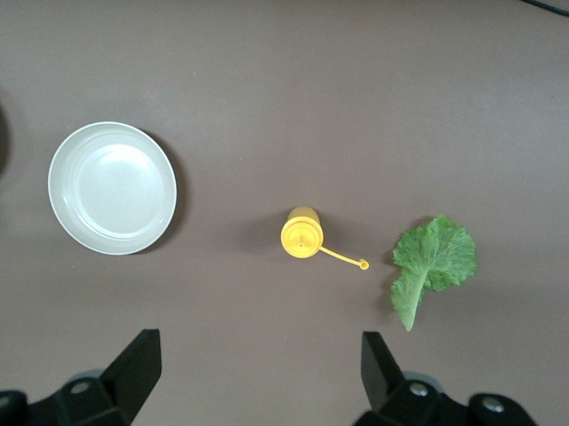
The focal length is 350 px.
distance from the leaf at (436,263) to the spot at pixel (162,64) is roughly 496 mm
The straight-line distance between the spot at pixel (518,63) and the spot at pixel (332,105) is 262 mm.
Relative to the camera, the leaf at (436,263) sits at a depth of 496 mm.
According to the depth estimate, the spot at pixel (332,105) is 497 mm from the camera.
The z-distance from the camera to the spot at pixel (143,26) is 499 mm.
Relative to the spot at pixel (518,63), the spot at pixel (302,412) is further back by 93 mm.
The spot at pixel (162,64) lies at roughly 504 mm from the camera.
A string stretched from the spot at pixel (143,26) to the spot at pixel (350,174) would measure 374 mm.
